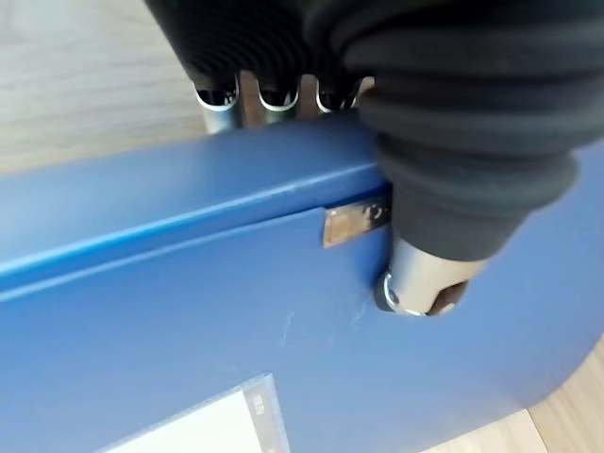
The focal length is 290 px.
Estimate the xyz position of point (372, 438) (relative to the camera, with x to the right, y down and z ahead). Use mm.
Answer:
(35, 109, 166)

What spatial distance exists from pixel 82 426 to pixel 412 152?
5.01 inches

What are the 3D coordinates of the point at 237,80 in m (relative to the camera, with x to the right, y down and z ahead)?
(-0.024, -0.055, 0.100)

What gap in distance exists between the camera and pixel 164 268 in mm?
77

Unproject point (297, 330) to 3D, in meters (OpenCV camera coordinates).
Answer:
(-0.004, 0.030, 0.103)

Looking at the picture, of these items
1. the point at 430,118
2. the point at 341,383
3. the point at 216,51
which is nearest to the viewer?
the point at 430,118

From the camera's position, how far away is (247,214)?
0.075 m

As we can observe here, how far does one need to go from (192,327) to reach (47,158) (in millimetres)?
140

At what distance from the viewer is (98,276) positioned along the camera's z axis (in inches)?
2.82

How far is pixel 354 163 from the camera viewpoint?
0.250ft

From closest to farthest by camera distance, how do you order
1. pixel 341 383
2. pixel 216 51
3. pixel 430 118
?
pixel 430 118 < pixel 216 51 < pixel 341 383

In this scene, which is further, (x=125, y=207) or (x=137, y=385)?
(x=137, y=385)

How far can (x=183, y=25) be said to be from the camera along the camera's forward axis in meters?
0.067

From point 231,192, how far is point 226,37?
0.118 ft

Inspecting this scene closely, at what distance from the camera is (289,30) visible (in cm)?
6.4

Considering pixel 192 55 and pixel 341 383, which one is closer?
pixel 192 55

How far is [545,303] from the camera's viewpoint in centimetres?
14.4

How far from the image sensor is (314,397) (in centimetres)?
12.4

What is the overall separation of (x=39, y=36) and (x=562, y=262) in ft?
0.839

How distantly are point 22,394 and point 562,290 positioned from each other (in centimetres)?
21.2

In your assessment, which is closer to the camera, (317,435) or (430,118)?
(430,118)

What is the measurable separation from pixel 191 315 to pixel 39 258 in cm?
3.8

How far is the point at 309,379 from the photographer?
117mm
